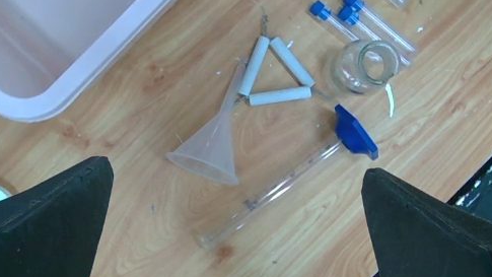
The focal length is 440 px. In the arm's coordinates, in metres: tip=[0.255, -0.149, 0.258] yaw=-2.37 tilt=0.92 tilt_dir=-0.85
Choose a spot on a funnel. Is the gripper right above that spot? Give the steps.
Funnel: at (203, 156)
Spot straight below the gripper: (219, 149)
Gap right in the picture ≈ -0.013 m
Gap up in the picture ≈ -0.007 m
Picture right, in the arm's axes = (cos(yaw), sin(yaw)) = (cos(-2.37), sin(-2.37)) = (-0.717, -0.697)
Picture up, in the arm's axes = (-sin(yaw), cos(yaw)) = (0.697, -0.717)
Move = gap right × picture right + gap up × picture up = -0.013 × (-0.717, -0.697) + (-0.007) × (0.697, -0.717) = (0.004, 0.014) m
New position = tip + move = (0.255, -0.149) + (0.004, 0.014) = (0.259, -0.135) m
Distance to move = √(0.004² + 0.014²) = 0.015 m
Lined up (within 0.02 m)? 0.015 < 0.02, so yes
